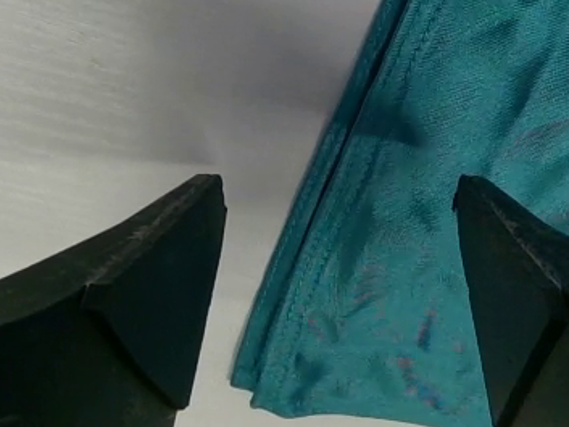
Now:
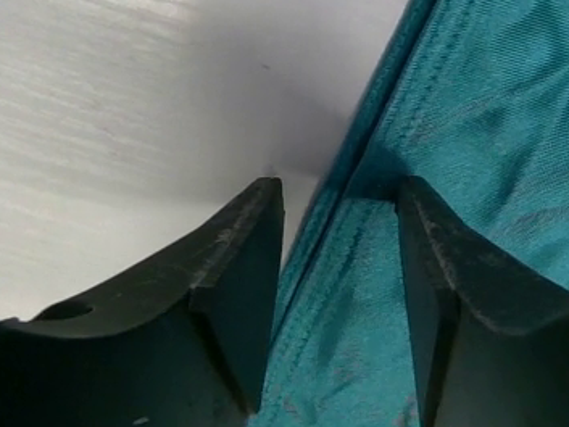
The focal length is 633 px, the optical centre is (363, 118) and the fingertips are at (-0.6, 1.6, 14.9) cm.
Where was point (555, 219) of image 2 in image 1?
[567, 132]
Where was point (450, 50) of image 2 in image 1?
out of view
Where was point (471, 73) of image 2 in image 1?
out of view
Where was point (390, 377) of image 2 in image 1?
[409, 296]
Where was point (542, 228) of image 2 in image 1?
[554, 140]
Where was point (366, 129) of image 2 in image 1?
[382, 42]
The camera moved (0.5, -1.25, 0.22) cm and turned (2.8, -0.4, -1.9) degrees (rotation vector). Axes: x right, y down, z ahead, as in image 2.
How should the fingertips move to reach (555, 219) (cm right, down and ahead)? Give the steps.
Match in image 1: (567, 132)
Lens distortion: small
With the camera's turn undone = (567, 132) rotated by (-2.8, 0.4, 1.9) degrees = (571, 170)
Disparity in y = 170 - 219 = -49 px
Pixels from centre = 170 - 118 = 52 px
Depth = (focal length * move down - pixels from centre * move ahead) / disparity = (633 * (-1.25) - 52 * 0.22) / (-49) = (-791.25 - 11.44) / (-49) = -802.69 / (-49) = 16.4 cm
Right of the camera = (x - centre x) * depth / focal length = (555 - 363) * 16.4 / 633 = 5.0 cm
Down from the camera = (y - centre y) * depth / focal length = (219 - 118) * 16.4 / 633 = 2.6 cm
From the fingertips = (right, down, depth) - fingertips = (5.0, 2.6, 16.4) - (-0.6, 1.6, 14.9) = (5.6, 1.0, 1.5) cm
Between the fingers? no
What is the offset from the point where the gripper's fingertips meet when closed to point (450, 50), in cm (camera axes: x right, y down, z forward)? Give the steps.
Match in image 1: out of view, so can't triangulate
Depth by eye ~ 13.6 cm
Right of the camera = (x - centre x) * depth / focal length = (450 - 363) * 13.6 / 633 = 1.9 cm
Down from the camera = (y - centre y) * depth / focal length = (50 - 118) * 13.6 / 633 = -1.5 cm
From the fingertips = (right, down, depth) - fingertips = (1.9, -1.5, 13.6) - (-0.6, 1.6, 14.9) = (2.5, -3.1, -1.3) cm
Between the fingers? no
